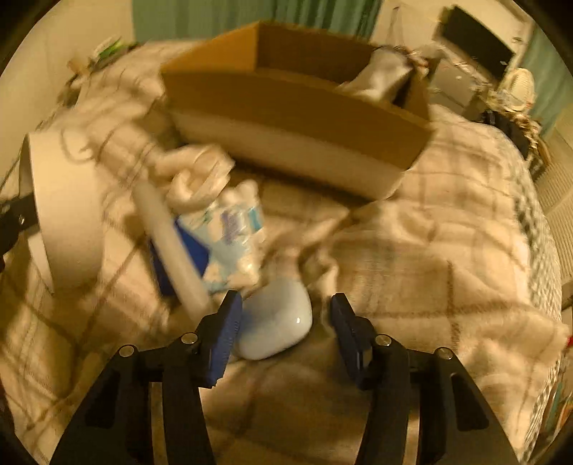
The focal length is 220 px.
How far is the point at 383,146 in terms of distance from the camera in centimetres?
12.7

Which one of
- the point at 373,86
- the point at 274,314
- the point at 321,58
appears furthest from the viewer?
the point at 321,58

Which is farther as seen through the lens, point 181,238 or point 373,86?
point 373,86

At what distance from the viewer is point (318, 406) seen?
2.94 inches

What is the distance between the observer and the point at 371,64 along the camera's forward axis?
18.3 centimetres

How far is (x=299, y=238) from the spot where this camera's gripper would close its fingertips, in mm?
48

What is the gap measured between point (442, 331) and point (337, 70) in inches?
12.02

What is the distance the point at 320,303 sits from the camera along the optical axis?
0.12m

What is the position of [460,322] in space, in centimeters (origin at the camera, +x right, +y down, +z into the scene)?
(8.0, 3.8, 7.2)

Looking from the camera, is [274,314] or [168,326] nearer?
[274,314]

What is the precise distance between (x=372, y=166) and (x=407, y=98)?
123mm

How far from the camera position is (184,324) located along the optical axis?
125mm

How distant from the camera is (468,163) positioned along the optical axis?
18.5cm

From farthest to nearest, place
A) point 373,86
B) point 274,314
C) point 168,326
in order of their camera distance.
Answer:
point 373,86 → point 168,326 → point 274,314

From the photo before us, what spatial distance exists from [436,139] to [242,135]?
235 mm

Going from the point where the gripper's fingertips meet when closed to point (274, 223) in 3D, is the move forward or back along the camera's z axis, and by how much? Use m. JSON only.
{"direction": "forward", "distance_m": 0.060}

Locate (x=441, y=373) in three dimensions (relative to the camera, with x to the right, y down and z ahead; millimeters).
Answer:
(55, 47, 53)

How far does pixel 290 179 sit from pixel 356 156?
0.07 metres

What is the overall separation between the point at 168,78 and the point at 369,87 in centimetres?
19.8

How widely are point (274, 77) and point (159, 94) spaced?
7.49 inches

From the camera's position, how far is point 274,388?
0.09 meters

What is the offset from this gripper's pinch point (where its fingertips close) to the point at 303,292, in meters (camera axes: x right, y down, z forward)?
(0.008, -0.008, -0.012)

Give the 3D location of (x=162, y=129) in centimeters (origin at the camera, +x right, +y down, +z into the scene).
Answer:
(-13.2, -11.9, 18.8)

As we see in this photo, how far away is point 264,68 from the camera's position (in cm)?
25.2

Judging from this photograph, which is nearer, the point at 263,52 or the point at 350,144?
the point at 350,144

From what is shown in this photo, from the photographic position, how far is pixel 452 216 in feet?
0.51

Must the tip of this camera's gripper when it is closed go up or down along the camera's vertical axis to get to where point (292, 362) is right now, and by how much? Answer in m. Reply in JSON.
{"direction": "down", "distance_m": 0.024}
